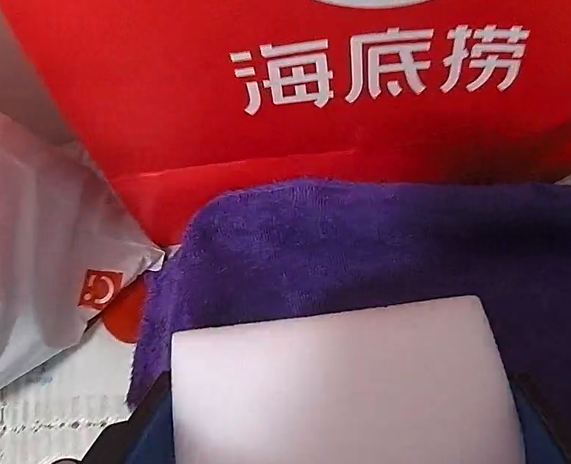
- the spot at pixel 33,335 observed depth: 0.168m
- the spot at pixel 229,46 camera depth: 0.127m
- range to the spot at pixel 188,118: 0.151m
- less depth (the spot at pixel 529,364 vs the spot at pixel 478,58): The spot at pixel 478,58
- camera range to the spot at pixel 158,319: 0.170m
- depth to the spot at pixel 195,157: 0.168m
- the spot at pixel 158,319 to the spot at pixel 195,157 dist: 0.063m
